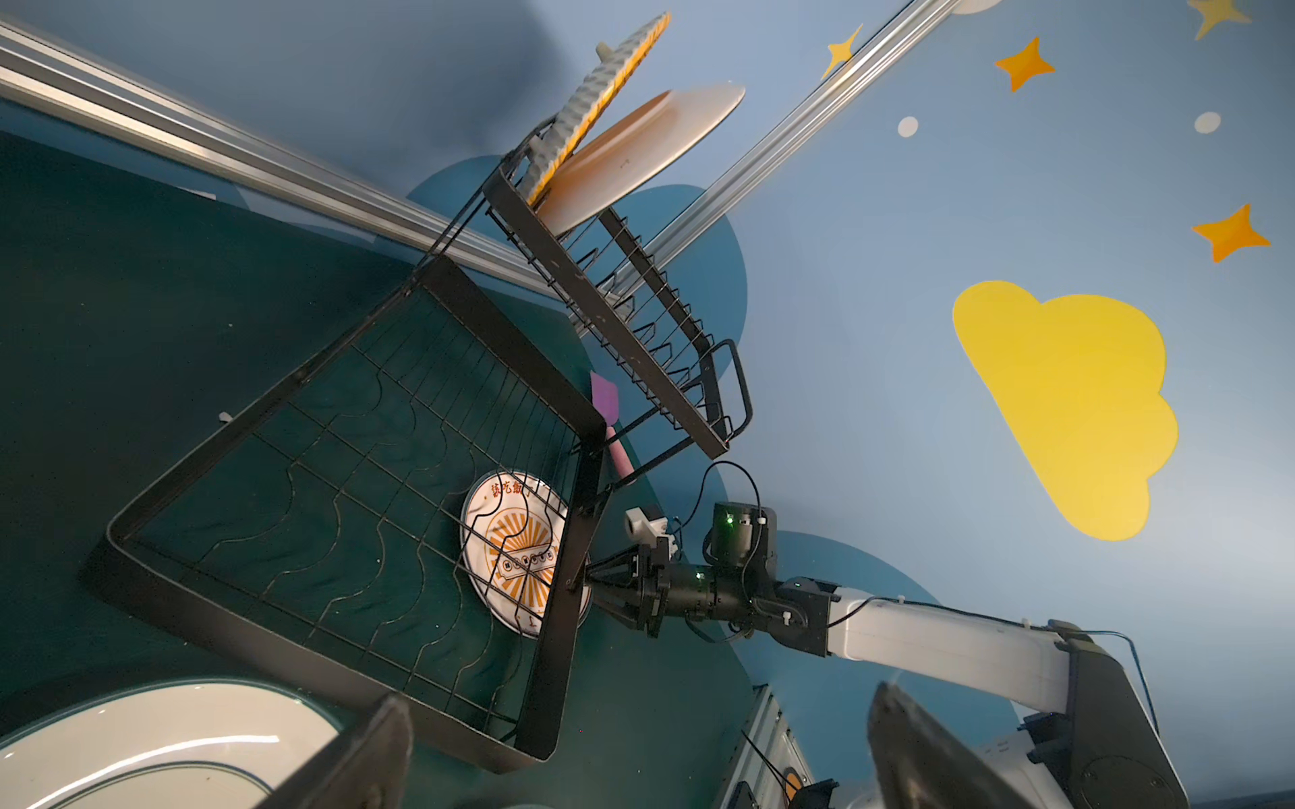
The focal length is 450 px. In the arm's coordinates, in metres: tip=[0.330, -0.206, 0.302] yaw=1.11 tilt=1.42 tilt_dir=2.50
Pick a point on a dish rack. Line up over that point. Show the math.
Dish rack: pixel (614, 318)
Where the gripper would land: below the picture
Gap right in the picture: about 0.025 m
Gap up in the picture: about 0.264 m
Picture right, in the arm's axes = (cos(yaw), sin(yaw)) = (cos(1.11), sin(1.11)) = (0.445, 0.896)
Picture up, in the arm's axes = (-sin(yaw), cos(yaw)) = (-0.896, 0.445)
Move = gap right * picture right + gap up * picture up = 0.025 * (0.445, 0.896) + 0.264 * (-0.896, 0.445) = (-0.225, 0.140) m
New position = tip + move = (0.330, -0.206) + (-0.225, 0.140) = (0.105, -0.066) m
Length of the move = sqrt((-0.225)^2 + 0.140^2) = 0.265 m
Already lined up (within 0.02 m)? 0.265 >= 0.02, so no
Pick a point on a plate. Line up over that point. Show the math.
Plate: pixel (514, 512)
Where the gripper would land: below the picture
Gap right in the picture: about 0.121 m
Gap up in the picture: about 0.297 m
Picture right, in the arm's axes = (cos(yaw), sin(yaw)) = (cos(1.11), sin(1.11)) = (0.445, 0.896)
Picture up, in the arm's axes = (-sin(yaw), cos(yaw)) = (-0.896, 0.445)
Move = gap right * picture right + gap up * picture up = 0.121 * (0.445, 0.896) + 0.297 * (-0.896, 0.445) = (-0.212, 0.241) m
New position = tip + move = (0.330, -0.206) + (-0.212, 0.241) = (0.118, 0.035) m
Length of the move = sqrt((-0.212)^2 + 0.241^2) = 0.321 m
Already lined up (within 0.02 m)? 0.321 >= 0.02, so no
